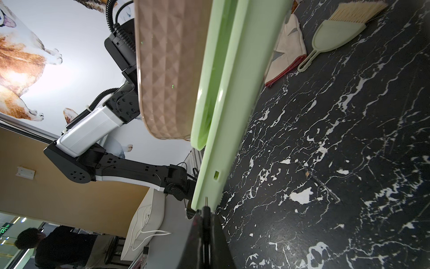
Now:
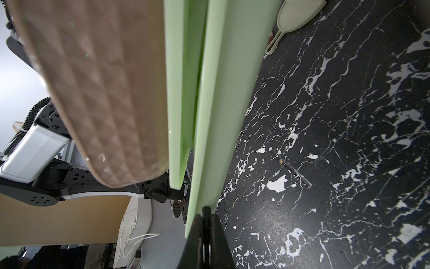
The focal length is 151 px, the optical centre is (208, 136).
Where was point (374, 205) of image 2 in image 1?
[412, 227]
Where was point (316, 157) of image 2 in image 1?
[347, 172]
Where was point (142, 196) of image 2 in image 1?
[163, 189]
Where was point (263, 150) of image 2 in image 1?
[288, 161]
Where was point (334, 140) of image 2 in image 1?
[368, 157]
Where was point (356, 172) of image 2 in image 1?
[392, 191]
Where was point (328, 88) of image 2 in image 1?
[364, 106]
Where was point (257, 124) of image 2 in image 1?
[284, 136]
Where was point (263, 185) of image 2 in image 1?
[286, 195]
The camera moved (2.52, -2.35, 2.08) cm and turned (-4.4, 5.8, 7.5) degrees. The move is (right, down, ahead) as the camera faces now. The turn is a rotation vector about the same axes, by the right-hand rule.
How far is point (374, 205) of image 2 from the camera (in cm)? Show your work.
Same point in image 1: (412, 227)
Lens distortion: small, but non-square pixels can throw off triangulation
Depth by eye ≈ 17.3 cm
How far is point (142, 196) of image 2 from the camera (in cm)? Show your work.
Same point in image 1: (163, 189)
Lens distortion: small, but non-square pixels can throw off triangulation
Depth by eye ≈ 43.1 cm
